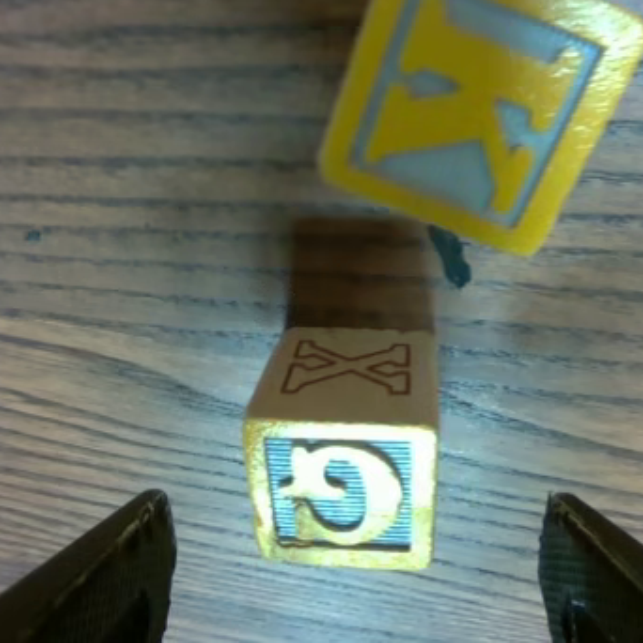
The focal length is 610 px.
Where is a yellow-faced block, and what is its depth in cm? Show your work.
Position in the image: (495, 59)
Opposite edges: (358, 45), (596, 140)
Size in pixels = √((596 − 358)² + (140 − 45)²) = 256 px
Actual size ≈ 2.9 cm
Distance = focal length × actual size ÷ size in pixels = 610 × 2.9 ÷ 256 = 6.9 cm
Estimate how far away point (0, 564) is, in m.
0.157
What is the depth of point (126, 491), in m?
0.141
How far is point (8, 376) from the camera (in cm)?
13.1
